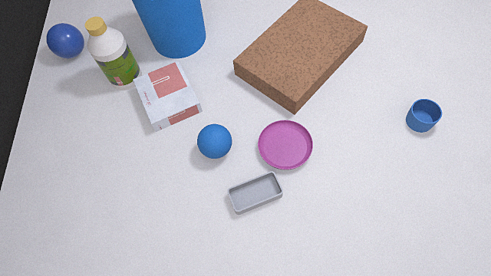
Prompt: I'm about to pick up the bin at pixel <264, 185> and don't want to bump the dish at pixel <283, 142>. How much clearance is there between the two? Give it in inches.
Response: 0.4

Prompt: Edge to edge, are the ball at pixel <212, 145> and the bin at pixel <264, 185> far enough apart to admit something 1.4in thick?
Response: yep

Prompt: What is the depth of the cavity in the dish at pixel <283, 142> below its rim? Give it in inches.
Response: 0.4

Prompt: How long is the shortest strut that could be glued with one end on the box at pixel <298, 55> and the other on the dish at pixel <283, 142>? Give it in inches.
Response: 0.8

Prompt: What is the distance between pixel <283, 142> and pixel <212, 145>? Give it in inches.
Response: 4.9

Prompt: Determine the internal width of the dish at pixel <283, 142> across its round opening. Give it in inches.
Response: 3.5

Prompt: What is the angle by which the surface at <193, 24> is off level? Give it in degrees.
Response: 88

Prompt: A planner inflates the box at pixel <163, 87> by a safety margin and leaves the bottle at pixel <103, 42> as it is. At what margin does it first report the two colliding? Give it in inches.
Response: 0.3

